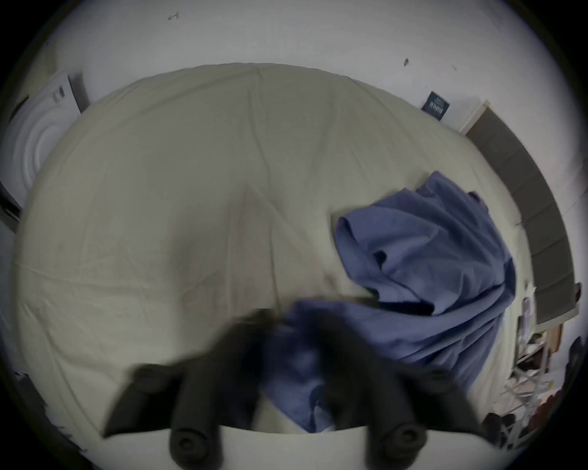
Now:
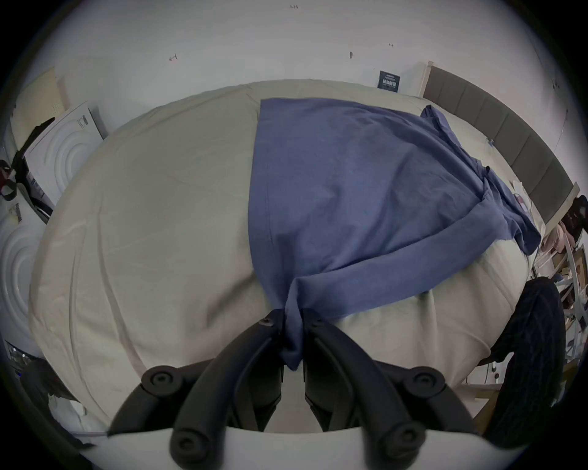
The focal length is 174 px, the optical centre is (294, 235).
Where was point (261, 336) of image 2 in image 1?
on the gripper
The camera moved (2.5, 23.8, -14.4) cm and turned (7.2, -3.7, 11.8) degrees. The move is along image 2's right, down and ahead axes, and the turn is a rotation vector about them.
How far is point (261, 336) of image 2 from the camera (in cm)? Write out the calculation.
Match in image 1: it moves with the camera, so can't triangulate
Depth ~ 7.3 cm
